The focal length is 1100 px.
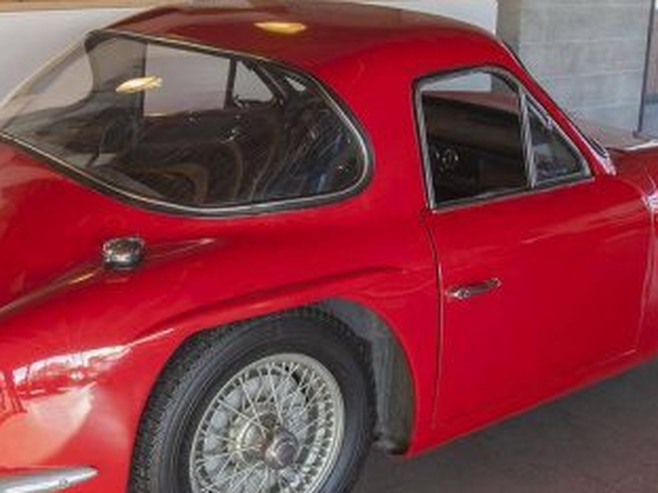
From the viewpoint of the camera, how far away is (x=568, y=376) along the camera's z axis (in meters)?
3.33

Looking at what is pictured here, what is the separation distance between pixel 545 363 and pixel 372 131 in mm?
898

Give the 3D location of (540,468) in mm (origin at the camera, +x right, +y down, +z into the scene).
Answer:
(635, 667, 3302)

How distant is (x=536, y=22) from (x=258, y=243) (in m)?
4.77

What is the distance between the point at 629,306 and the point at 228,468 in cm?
144

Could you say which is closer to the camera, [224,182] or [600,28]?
[224,182]

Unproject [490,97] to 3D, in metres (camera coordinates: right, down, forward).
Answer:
(0.52, -0.48, 3.59)

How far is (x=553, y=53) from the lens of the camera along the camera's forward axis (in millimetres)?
7094

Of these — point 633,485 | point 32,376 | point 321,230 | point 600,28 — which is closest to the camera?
point 32,376

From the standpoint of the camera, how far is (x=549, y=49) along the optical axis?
7.06 meters

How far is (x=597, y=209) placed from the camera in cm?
325

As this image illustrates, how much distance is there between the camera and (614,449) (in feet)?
11.3

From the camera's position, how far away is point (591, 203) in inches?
128

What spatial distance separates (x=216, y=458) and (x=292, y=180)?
0.71 meters

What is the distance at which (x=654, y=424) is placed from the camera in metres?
3.62

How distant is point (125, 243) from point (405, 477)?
1.23m

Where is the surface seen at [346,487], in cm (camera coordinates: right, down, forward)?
(5, 63, 287)

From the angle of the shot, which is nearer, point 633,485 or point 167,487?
point 167,487

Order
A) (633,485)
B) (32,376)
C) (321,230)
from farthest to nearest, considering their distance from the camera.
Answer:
(633,485)
(321,230)
(32,376)

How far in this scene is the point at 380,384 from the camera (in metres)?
2.96

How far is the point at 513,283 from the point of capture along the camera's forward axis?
3016mm

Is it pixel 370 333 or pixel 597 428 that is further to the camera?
pixel 597 428

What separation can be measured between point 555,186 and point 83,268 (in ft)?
4.67
